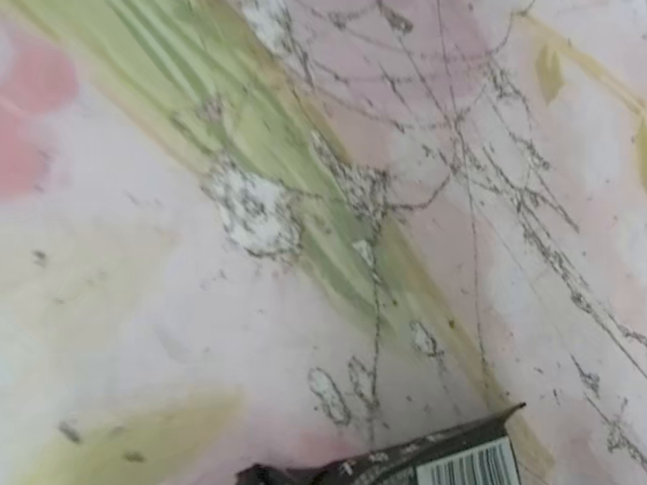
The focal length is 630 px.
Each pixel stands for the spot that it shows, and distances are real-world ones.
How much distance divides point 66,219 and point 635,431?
169 mm

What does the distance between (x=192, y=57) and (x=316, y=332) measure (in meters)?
0.07

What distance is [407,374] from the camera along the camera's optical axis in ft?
0.56

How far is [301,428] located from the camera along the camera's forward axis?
160mm

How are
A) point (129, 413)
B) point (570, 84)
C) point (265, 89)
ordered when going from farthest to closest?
point (570, 84)
point (265, 89)
point (129, 413)

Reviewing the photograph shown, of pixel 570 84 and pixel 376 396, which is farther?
pixel 570 84

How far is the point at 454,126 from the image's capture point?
19.1cm

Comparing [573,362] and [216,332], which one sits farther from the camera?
[573,362]

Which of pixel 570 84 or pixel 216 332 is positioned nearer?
pixel 216 332

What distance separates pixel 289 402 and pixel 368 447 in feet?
0.08

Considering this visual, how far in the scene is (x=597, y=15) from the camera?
0.718 ft

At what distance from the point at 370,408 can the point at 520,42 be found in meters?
0.12

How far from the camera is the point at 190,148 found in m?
0.17

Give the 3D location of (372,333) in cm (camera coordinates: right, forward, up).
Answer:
(1.4, 17.0, -2.2)

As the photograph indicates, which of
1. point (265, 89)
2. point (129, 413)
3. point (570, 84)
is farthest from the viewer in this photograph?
point (570, 84)

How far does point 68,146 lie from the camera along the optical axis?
0.16 m

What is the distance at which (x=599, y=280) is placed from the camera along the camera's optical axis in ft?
0.64

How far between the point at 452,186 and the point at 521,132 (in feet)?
0.11

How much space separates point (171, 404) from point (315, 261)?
4.7 cm

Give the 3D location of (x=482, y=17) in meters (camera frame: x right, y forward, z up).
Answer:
(0.054, 0.203, 0.070)

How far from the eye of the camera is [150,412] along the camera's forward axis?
0.15 m

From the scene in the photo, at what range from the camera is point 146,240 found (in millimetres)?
160

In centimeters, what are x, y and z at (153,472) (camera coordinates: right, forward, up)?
(-3.6, 15.1, -4.7)
